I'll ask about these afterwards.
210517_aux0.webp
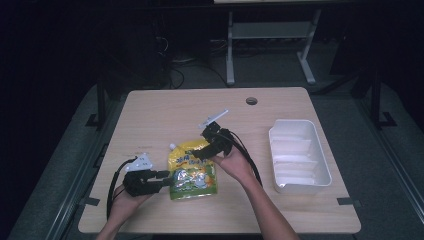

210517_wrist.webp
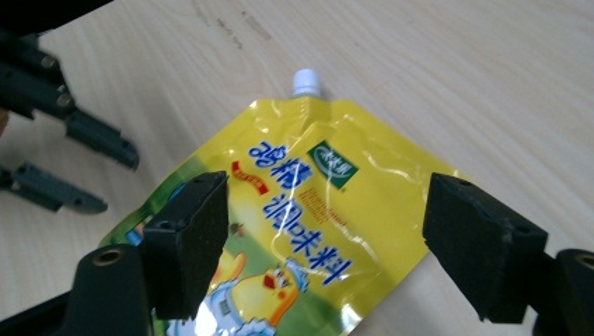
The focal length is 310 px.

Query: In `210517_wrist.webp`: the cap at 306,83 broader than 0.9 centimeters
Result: yes
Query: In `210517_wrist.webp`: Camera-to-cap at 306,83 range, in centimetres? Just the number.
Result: 21.6
